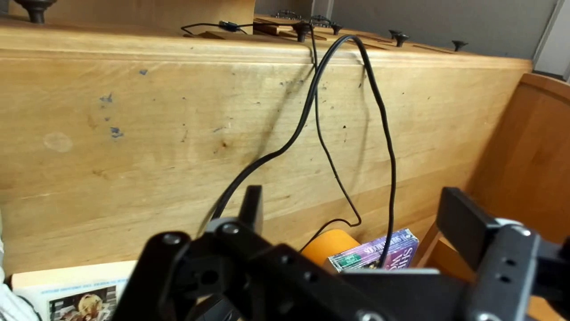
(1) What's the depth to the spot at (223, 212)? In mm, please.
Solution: Around 337 mm
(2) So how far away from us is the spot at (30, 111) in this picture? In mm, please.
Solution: Around 208 mm
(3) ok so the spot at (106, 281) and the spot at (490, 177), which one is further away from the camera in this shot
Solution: The spot at (490, 177)
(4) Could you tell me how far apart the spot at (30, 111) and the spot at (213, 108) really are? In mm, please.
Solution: Around 123 mm
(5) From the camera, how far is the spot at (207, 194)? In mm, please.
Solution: Around 315 mm
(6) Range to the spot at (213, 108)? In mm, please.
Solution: Around 278 mm
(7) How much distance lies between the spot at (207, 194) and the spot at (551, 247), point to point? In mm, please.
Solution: Around 263 mm
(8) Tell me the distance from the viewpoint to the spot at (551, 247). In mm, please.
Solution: Around 114 mm
